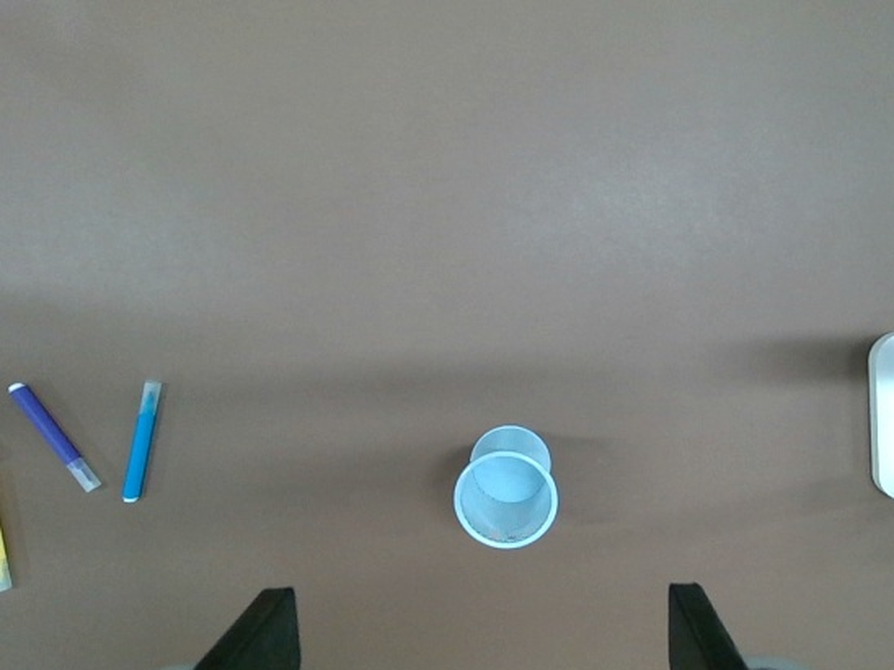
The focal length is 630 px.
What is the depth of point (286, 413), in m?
0.648
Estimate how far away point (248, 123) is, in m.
0.604
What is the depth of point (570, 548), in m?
0.660
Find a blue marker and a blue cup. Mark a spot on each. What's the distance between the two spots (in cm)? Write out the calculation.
Blue marker: pixel (144, 440), depth ≈ 64.6 cm
Blue cup: pixel (509, 501), depth ≈ 62.8 cm
Difference across the image ≈ 38.2 cm
Depth difference = 64.6 - 62.8 = 1.8 cm
Distance = √(difference across the image² + depth difference²) = √(38.2² + 1.8²) = 38.2 cm
